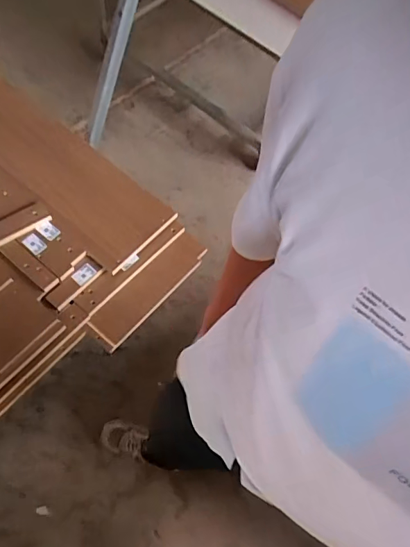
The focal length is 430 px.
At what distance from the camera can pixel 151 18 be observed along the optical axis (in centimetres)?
196.0

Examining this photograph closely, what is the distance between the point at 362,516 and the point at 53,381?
1.268 m

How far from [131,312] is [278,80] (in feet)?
3.148

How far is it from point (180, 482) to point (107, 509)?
24.2cm

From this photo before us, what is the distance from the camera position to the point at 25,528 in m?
1.223

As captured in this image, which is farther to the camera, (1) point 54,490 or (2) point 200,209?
(2) point 200,209

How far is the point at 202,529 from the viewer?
1274 mm

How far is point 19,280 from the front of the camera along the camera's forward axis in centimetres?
112.3

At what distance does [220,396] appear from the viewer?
0.519 meters

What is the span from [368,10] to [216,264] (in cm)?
147.4

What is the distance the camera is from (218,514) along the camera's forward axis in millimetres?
1297

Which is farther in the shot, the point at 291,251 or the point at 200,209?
the point at 200,209

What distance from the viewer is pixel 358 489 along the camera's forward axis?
0.291m

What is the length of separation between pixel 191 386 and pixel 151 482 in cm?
86.7

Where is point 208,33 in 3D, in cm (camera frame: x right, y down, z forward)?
(1.0, -114.6, 222.1)

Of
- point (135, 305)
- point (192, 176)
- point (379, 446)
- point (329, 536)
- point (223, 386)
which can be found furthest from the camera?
point (192, 176)

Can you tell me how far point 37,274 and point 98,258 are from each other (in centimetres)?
16.9

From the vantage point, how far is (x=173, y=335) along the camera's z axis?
162.1cm

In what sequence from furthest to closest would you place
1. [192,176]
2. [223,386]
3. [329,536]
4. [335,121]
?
[192,176] → [223,386] → [329,536] → [335,121]

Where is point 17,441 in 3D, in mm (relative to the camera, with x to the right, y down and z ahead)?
(-601, 540, 1307)

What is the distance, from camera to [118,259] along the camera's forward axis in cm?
118.1

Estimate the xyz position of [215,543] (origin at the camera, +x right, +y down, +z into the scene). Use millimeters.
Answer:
(32, 832, 1264)

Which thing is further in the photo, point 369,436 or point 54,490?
point 54,490
